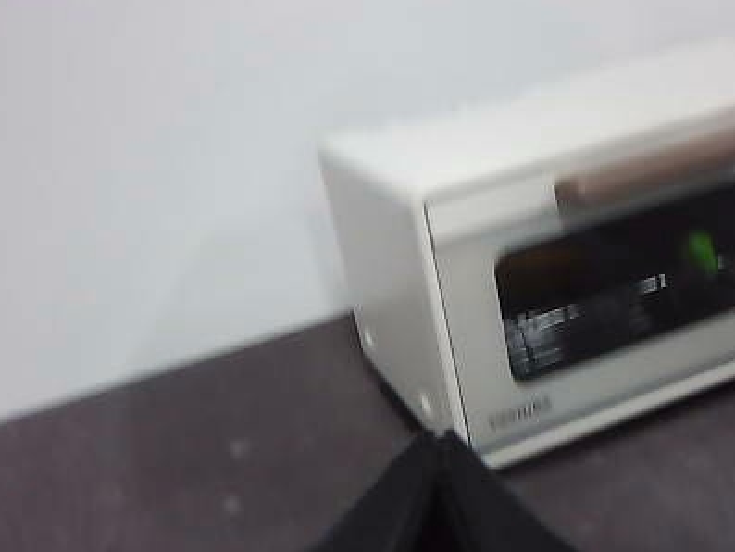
What distance is the eggplant at (700, 250) from the robot's fingertips in cm? A rough figure will do. Digits only.

43

you're the gripper. is the oven at (661, 262) less than 19 centimetres from your fingertips? (Y/N)

N

